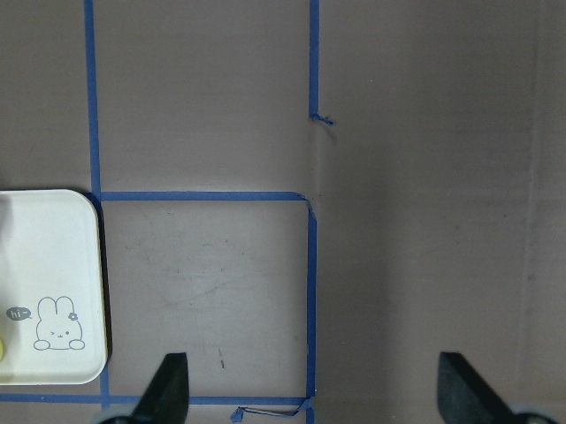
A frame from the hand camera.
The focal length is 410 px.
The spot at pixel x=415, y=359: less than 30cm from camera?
no

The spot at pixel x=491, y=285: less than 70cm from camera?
yes

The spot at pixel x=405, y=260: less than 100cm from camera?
yes

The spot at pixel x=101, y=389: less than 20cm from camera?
no

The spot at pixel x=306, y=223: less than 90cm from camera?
yes

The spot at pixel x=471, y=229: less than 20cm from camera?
no

